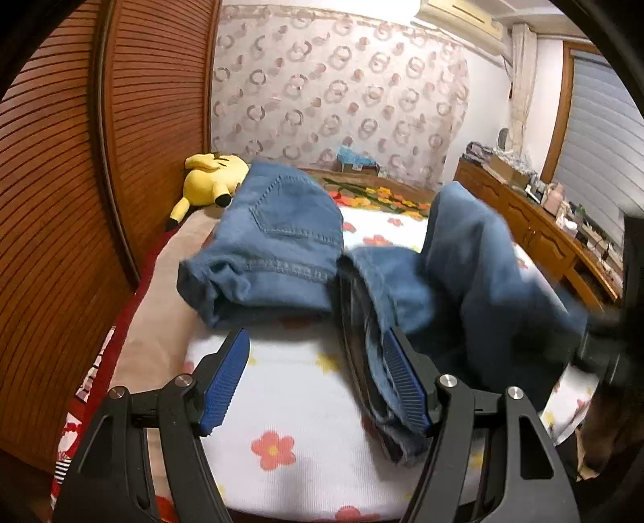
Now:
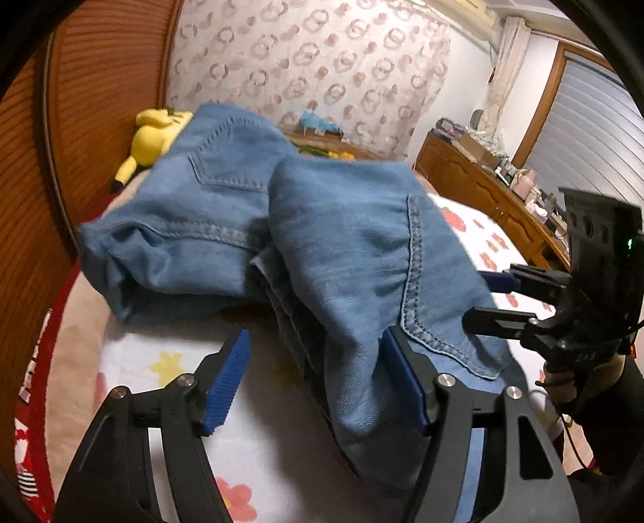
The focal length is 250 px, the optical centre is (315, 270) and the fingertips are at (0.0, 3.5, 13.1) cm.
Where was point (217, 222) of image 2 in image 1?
[281, 259]
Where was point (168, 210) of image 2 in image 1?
[245, 251]
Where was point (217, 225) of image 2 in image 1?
[281, 261]
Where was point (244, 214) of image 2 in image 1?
[298, 253]
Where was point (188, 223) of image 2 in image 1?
[261, 260]
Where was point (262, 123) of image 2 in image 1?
[304, 178]
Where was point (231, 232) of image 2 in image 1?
[291, 266]
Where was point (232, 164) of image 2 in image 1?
[284, 215]
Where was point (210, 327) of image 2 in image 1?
[275, 330]
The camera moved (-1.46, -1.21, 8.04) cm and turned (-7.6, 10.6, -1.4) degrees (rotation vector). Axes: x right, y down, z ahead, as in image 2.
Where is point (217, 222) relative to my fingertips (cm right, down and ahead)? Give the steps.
In image 1: (281, 259)
Lens distortion: too large to triangulate
Estimated depth ≈ 14.6 cm
Right of the camera ≈ -6.1 cm
Down from the camera ≈ -3.0 cm
From the fingertips = (right, down, depth) − fingertips = (-6.1, -3.0, 14.6) − (0.0, 3.5, 13.1) = (-6.1, -6.5, 1.5) cm
Between the fingers? no
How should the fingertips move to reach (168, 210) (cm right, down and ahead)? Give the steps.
In image 1: (245, 251)
Lens distortion: too large to triangulate
Estimated depth ≈ 13.7 cm
Right of the camera ≈ -9.4 cm
Down from the camera ≈ -3.9 cm
From the fingertips = (right, down, depth) − fingertips = (-9.4, -3.9, 13.7) − (0.0, 3.5, 13.1) = (-9.4, -7.4, 0.6) cm
Between the fingers? no
